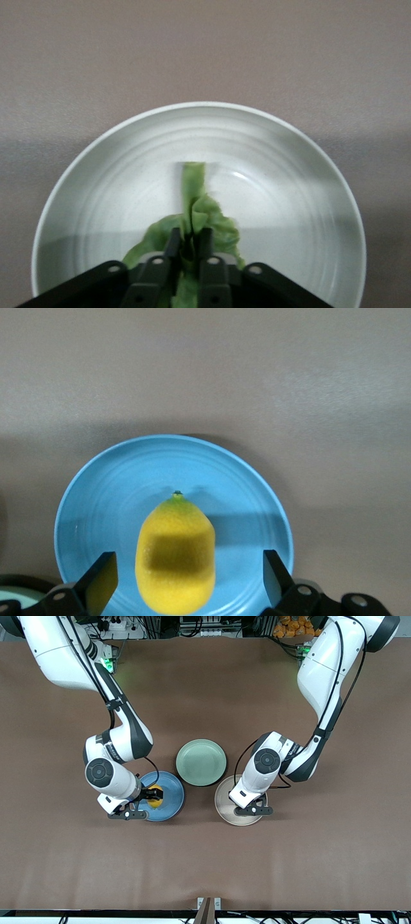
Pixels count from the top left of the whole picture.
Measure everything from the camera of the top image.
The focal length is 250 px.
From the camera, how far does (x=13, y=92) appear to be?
0.155 metres

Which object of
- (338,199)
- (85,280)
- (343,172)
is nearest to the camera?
(85,280)

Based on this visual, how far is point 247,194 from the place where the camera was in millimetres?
159

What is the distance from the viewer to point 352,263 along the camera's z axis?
15.3cm

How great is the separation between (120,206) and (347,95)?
168 mm

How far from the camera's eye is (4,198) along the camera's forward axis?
15.8 centimetres

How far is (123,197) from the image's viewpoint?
154 millimetres

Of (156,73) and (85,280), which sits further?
(156,73)

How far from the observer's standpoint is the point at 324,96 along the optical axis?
0.168 m

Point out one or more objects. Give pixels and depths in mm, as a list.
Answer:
- beige plate (289, 193): 158 mm
- wrinkled green lettuce (206, 218): 146 mm

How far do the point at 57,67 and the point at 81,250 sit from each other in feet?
0.379

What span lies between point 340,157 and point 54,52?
0.657 ft

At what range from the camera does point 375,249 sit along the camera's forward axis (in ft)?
0.579

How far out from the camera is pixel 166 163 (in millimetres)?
155

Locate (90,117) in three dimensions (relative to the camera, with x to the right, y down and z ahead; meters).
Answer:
(-0.075, -0.025, 0.159)

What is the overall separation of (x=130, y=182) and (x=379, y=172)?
6.70 inches

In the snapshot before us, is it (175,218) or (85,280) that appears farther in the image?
(175,218)

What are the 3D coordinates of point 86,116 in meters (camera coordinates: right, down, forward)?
(-0.078, -0.026, 0.159)
